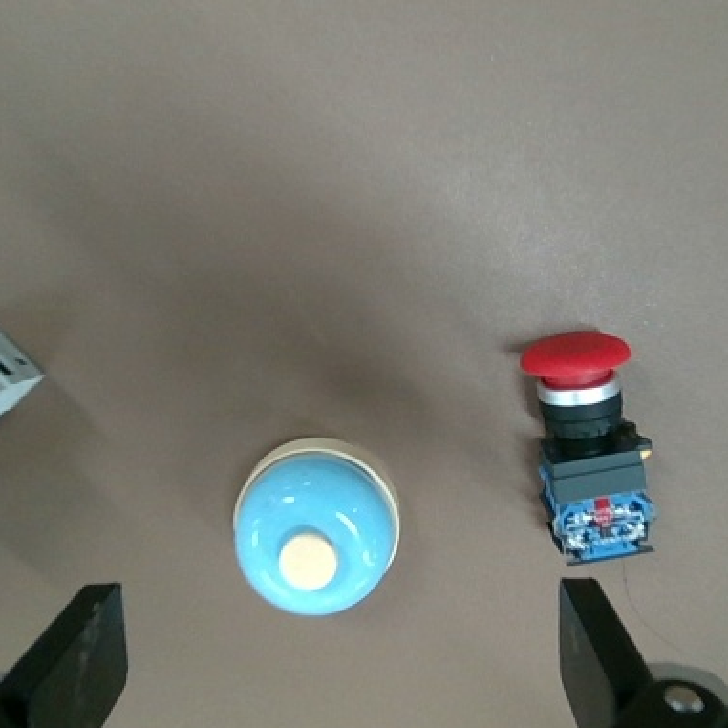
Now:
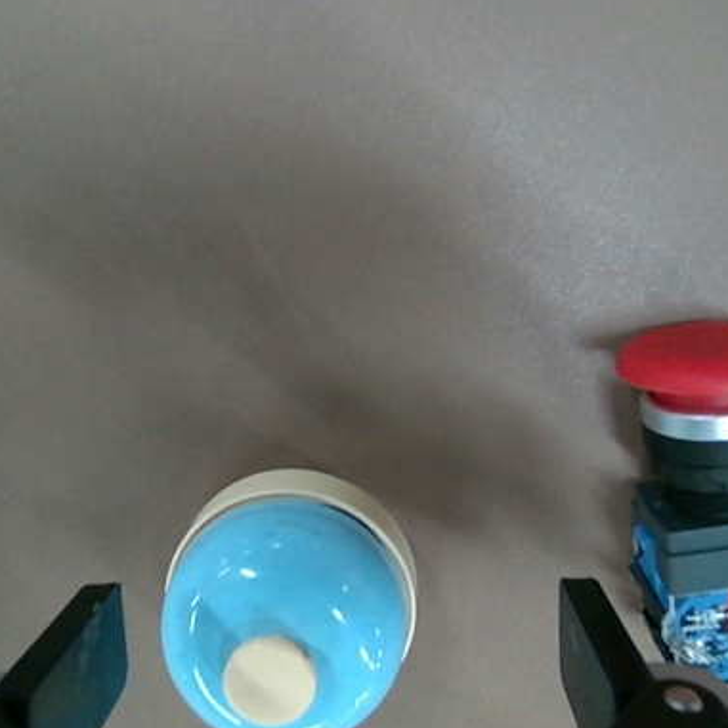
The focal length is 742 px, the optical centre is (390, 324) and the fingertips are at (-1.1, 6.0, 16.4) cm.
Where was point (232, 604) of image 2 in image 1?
[280, 518]
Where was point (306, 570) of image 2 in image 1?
[327, 497]
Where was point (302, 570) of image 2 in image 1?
[325, 497]
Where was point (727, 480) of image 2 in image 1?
[586, 429]
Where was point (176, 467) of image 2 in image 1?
[238, 438]
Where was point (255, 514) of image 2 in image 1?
[293, 465]
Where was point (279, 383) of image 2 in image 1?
[307, 381]
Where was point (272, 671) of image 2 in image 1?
[308, 556]
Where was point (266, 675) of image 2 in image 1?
[305, 558]
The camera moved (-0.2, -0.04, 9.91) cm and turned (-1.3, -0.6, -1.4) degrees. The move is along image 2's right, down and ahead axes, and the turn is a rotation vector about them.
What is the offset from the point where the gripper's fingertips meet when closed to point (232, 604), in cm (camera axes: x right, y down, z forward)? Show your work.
Same point in image 1: (280, 518)
Lens distortion: small
Corrected for the turn = (280, 518) rotated by (1.3, 0.6, 1.4) degrees = (284, 497)
Shift in y = 497 - 604 = -107 px
Pixels from centre = 497 - 324 = 173 px
Depth = (focal length * move down - pixels from centre * move ahead) / shift = (742 * (-0.04) - 173 * 9.91) / (-107) = (-29.68 - 1714.43) / (-107) = -1744.11 / (-107) = 16.3 cm
Right of the camera = (x - centre x) * depth / focal length = (232 - 390) * 16.3 / 742 = -3.5 cm
Down from the camera = (y - centre y) * depth / focal length = (604 - 324) * 16.3 / 742 = 6.2 cm
Offset = (right, down, depth) - fingertips = (-3.5, 6.2, 16.3) - (-1.1, 6.0, 16.4) = (-2.4, 0.2, -0.1) cm
Would closing now pinch that exact spot? maybe
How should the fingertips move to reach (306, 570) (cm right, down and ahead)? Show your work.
Same point in image 1: (327, 497)
Lens distortion: small
Corrected for the turn = (327, 497) rotated by (1.3, 0.6, 1.4) degrees = (331, 478)
Shift in y = 478 - 570 = -92 px
Pixels from centre = 478 - 324 = 154 px
Depth = (focal length * move down - pixels from centre * move ahead) / shift = (742 * (-0.04) - 154 * 9.91) / (-92) = (-29.68 - 1526.14) / (-92) = -1555.82 / (-92) = 16.9 cm
Right of the camera = (x - centre x) * depth / focal length = (306 - 390) * 16.9 / 742 = -1.9 cm
Down from the camera = (y - centre y) * depth / focal length = (570 - 324) * 16.9 / 742 = 5.6 cm
Offset = (right, down, depth) - fingertips = (-1.9, 5.6, 16.9) - (-1.1, 6.0, 16.4) = (-0.8, -0.4, 0.5) cm
Would closing now pinch that exact spot? maybe
